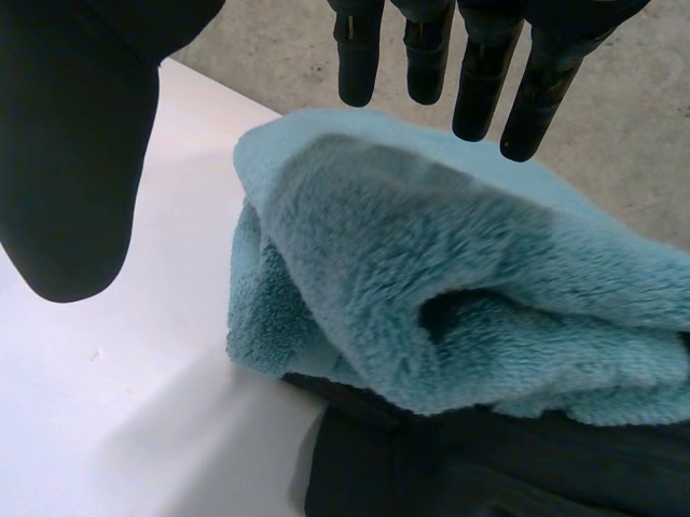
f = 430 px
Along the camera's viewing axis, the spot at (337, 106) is 22.6 inches out.
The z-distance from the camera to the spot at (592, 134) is 19.1 inches.
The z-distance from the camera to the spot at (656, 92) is 17.8 inches.
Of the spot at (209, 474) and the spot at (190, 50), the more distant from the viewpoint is the spot at (190, 50).
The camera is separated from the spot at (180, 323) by 7.8 inches.
